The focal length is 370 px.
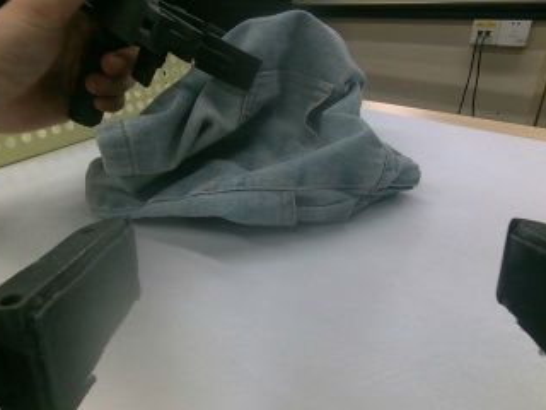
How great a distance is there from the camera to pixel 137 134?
250mm

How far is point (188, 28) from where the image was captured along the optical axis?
0.226 m

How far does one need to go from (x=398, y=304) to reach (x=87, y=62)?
0.253m

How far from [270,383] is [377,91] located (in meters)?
1.561

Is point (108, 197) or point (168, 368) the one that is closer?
point (168, 368)

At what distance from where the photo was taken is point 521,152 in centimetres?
33.4

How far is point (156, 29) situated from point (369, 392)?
0.220 metres

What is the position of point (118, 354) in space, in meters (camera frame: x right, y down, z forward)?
(-0.074, 0.072, 0.179)

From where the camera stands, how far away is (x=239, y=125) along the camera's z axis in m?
0.267

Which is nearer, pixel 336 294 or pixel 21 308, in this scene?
pixel 21 308

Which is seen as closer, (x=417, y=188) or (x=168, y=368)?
(x=168, y=368)

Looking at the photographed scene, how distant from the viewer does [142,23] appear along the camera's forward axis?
8.66 inches

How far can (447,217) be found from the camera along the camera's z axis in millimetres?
256

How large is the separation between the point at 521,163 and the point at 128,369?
1.109 ft

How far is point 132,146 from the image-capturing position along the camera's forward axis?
25.2cm

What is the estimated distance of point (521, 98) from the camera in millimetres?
1256

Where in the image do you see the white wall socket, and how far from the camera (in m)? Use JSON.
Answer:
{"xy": [493, 31], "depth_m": 1.206}

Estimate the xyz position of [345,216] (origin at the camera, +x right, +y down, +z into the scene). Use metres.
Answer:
(0.050, 0.008, 0.256)
